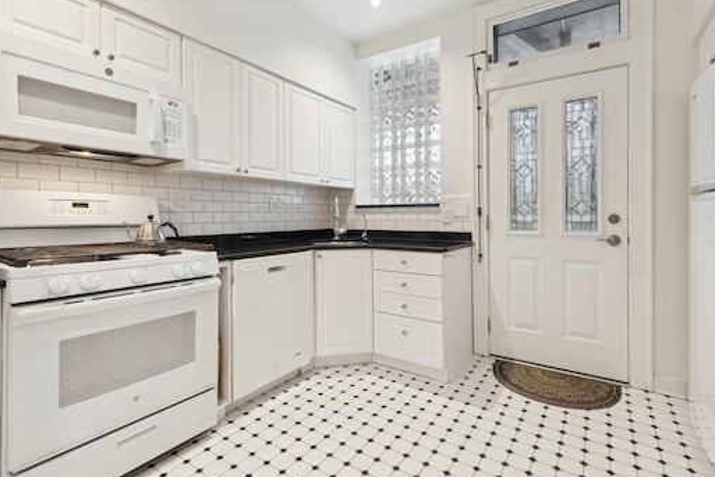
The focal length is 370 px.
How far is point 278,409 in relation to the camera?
7.47 ft

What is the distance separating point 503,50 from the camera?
2851 mm

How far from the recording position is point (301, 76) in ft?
9.69

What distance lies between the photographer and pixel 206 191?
271cm

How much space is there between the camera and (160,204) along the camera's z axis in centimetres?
245

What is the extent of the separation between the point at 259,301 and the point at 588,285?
222cm

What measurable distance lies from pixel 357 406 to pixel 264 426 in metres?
0.54

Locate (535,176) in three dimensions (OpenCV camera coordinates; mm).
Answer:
(1333, -467, 2732)

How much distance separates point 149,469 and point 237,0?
270cm

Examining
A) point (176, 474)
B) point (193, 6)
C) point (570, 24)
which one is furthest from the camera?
point (570, 24)

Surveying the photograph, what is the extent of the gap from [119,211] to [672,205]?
3325mm

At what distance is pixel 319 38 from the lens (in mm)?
3124

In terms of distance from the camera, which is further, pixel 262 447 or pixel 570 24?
pixel 570 24

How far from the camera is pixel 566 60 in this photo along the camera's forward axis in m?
2.56

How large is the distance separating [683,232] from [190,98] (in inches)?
123

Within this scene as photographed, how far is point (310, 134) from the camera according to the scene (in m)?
3.08

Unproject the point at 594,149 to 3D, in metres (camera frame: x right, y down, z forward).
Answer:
(1.64, -0.62, 2.51)

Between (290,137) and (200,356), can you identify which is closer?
(200,356)

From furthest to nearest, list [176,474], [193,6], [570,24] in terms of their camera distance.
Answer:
[570,24]
[193,6]
[176,474]

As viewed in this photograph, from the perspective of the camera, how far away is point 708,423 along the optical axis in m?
1.66

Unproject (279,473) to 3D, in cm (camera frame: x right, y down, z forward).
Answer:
(-34, 103, 171)

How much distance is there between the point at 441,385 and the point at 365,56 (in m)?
2.92

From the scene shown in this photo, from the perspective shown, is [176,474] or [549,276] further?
[549,276]
